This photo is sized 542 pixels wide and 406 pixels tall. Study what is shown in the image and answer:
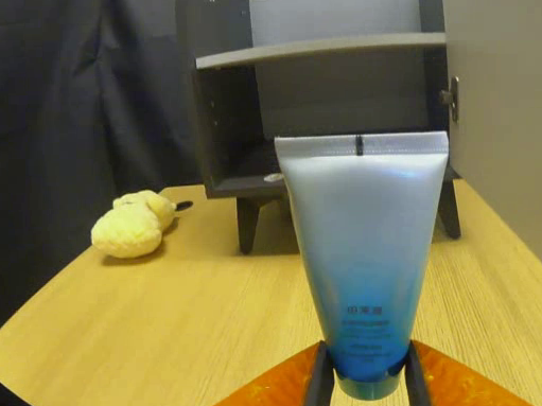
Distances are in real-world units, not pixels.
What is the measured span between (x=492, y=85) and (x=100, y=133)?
1034 mm

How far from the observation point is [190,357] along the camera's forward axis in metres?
0.332

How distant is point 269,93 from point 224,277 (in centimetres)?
39.8

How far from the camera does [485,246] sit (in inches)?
15.68

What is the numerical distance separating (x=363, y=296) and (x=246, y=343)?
28.6 cm

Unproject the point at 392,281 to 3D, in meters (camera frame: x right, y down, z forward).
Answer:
(0.033, 0.026, 0.091)

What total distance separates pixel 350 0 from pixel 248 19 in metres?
0.201

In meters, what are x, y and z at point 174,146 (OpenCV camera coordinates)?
(-0.292, -0.182, 0.990)

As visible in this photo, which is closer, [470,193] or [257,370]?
[257,370]

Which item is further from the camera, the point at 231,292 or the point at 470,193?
the point at 470,193

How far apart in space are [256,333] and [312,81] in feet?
1.652

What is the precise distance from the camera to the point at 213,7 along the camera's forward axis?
44.9cm

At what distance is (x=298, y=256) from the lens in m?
0.487

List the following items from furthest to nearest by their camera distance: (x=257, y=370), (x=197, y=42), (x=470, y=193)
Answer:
(x=470, y=193), (x=197, y=42), (x=257, y=370)

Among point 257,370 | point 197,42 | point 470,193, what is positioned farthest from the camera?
point 470,193

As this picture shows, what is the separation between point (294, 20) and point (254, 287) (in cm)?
54.8

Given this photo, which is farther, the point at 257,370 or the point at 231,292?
the point at 231,292

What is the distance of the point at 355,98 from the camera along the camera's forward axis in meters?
0.611

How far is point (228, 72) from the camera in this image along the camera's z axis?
507 millimetres

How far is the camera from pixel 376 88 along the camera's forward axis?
0.592 metres

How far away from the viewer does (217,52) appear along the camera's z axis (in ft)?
1.560

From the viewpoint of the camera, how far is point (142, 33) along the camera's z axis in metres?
0.882

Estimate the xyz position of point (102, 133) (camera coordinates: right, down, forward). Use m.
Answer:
(-0.540, -0.234, 0.972)
